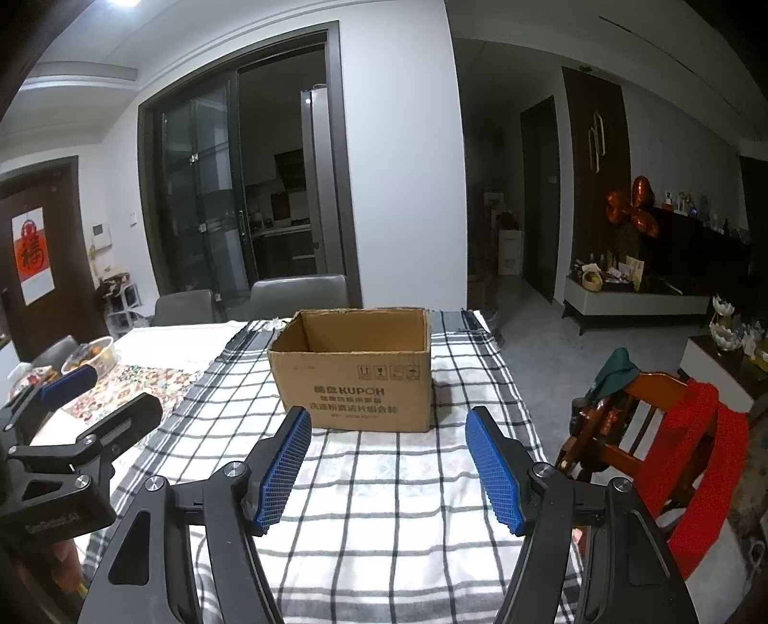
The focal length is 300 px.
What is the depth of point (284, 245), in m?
3.501
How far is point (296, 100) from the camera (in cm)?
262.5
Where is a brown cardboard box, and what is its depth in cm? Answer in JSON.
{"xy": [358, 369], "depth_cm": 39.1}
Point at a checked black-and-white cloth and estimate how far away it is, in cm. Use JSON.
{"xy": [388, 529], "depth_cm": 29.7}
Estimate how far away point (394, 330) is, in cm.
52.2
